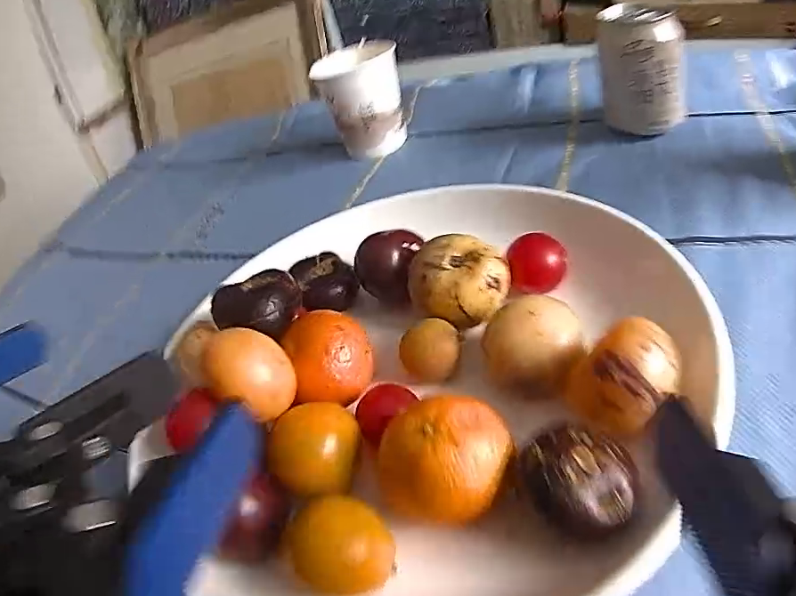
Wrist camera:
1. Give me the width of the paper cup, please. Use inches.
I'd say 2.4 inches.
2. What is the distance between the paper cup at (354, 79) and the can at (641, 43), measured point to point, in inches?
roughly 8.6 inches
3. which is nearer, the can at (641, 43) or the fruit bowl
That would be the fruit bowl.
